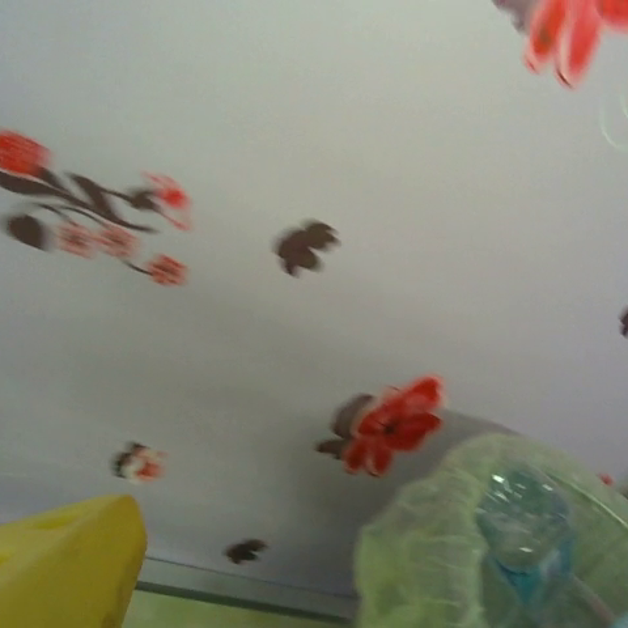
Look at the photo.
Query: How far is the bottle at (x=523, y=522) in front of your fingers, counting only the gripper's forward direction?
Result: 15.6 centimeters
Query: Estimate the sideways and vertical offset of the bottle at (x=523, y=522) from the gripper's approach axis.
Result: 8.1 centimeters right, 16.9 centimeters down
